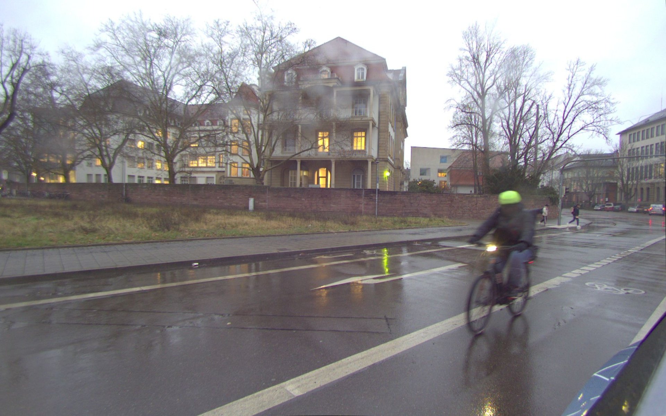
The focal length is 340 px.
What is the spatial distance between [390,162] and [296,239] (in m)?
35.2

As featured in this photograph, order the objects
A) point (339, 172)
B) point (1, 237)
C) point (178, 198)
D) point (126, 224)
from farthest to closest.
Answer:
point (339, 172)
point (178, 198)
point (126, 224)
point (1, 237)

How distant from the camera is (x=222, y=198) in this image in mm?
34508

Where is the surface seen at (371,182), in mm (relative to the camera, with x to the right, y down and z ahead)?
(5039, -2434, 40330)

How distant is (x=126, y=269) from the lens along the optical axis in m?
7.34

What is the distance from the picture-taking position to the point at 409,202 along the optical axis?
30.5 metres

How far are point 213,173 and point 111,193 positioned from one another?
34472 millimetres

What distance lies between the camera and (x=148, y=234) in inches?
432

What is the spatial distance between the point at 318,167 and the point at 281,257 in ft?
118

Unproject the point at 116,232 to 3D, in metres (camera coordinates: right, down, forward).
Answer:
(-6.79, 0.87, 11.02)

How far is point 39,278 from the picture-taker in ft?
21.2

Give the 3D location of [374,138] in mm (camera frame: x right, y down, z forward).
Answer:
(5676, -7921, 43000)

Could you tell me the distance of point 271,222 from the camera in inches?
603

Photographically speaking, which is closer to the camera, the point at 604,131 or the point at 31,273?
the point at 31,273

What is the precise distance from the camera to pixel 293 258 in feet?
30.4

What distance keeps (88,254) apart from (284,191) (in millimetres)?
24308

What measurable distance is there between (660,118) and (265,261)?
99372 mm

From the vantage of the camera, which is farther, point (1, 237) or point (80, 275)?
point (1, 237)

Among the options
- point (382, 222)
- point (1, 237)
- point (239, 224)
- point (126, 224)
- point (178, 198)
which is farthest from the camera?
point (178, 198)

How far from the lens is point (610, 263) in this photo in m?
9.32

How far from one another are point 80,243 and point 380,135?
37.1m

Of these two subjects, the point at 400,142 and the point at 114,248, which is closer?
the point at 114,248

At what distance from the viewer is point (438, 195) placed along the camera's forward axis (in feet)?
101
